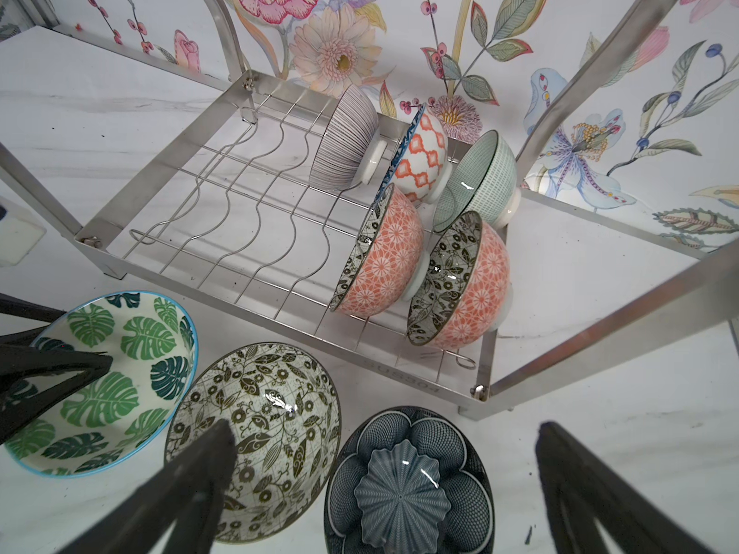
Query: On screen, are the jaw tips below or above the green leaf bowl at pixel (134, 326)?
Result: In the photo, the jaw tips are below the green leaf bowl at pixel (134, 326).
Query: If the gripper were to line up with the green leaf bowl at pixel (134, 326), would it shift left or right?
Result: Left, I think.
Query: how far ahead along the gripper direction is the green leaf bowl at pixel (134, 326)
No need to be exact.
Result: 16 centimetres more.
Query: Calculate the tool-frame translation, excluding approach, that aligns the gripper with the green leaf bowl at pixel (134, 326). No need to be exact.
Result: The gripper should go 21 centimetres to the left and 8 centimetres down.
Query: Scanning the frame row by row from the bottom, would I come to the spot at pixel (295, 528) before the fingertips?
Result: Yes.
